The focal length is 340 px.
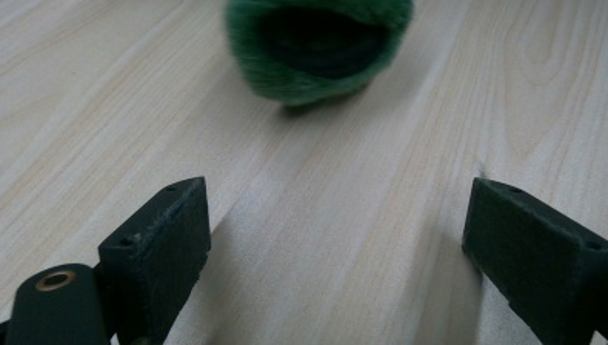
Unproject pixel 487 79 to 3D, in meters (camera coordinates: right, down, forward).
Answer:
(0.075, -0.038, 0.136)

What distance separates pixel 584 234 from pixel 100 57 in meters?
0.172

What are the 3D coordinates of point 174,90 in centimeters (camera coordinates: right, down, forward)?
(-5.1, -3.3, 13.4)

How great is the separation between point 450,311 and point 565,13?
0.153m

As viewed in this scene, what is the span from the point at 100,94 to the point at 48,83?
24 mm

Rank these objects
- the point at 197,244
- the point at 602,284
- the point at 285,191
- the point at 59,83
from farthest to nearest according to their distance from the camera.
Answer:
1. the point at 59,83
2. the point at 285,191
3. the point at 197,244
4. the point at 602,284

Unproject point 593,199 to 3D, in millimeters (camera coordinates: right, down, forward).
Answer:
(97, 9, 110)

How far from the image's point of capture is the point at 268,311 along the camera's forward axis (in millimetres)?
94

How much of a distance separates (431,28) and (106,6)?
0.152 meters

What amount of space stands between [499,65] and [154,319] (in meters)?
0.153

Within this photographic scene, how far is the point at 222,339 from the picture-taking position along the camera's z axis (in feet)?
0.298

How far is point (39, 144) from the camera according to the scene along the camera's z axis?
4.80 inches

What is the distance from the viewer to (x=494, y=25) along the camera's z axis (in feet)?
0.496

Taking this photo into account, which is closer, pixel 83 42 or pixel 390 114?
pixel 390 114

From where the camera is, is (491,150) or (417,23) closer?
(491,150)

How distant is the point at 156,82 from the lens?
0.446 ft

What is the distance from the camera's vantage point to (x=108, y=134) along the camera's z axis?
4.87 inches

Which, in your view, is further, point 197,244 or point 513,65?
point 513,65

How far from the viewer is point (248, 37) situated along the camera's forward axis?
0.315ft

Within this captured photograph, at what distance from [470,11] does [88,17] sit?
0.178 metres

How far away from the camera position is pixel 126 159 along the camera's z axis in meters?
0.119

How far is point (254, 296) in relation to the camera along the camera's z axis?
3.79 inches

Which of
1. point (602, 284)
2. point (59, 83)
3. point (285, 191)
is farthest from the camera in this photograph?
point (59, 83)
